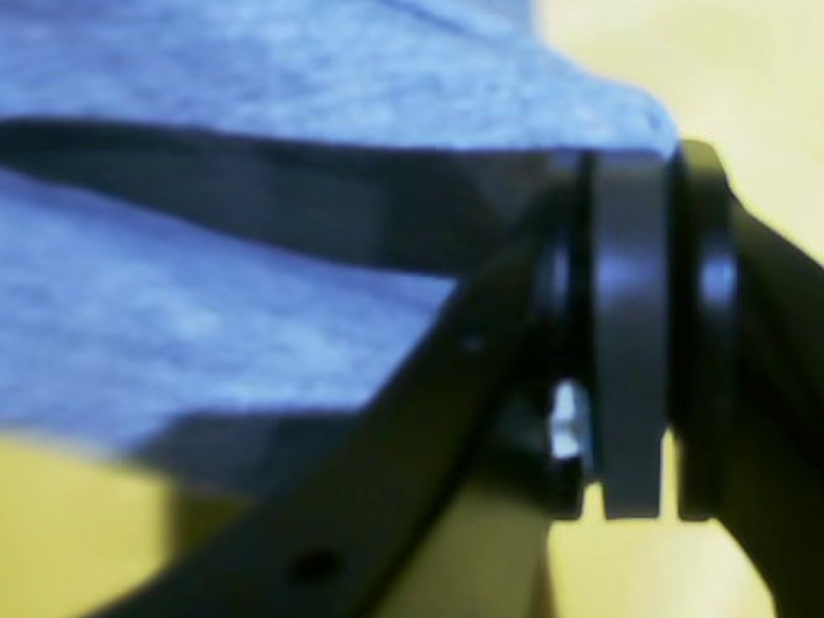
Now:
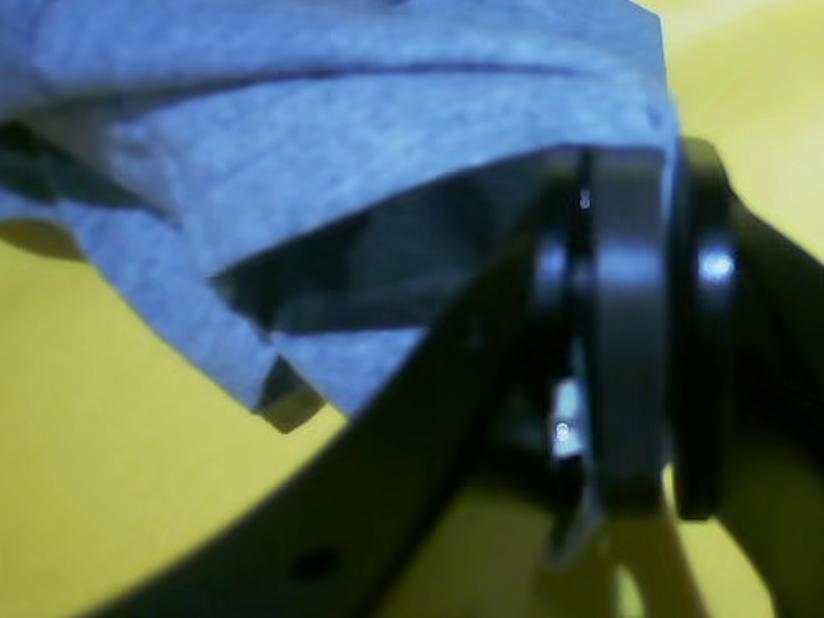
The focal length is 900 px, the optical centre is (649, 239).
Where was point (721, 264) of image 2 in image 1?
on the gripper
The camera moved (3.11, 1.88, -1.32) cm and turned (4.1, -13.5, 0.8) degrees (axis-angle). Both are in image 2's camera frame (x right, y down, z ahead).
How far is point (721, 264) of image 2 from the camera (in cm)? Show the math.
In image 1: it moves with the camera, so can't triangulate
Depth by eye ≈ 9.4 cm
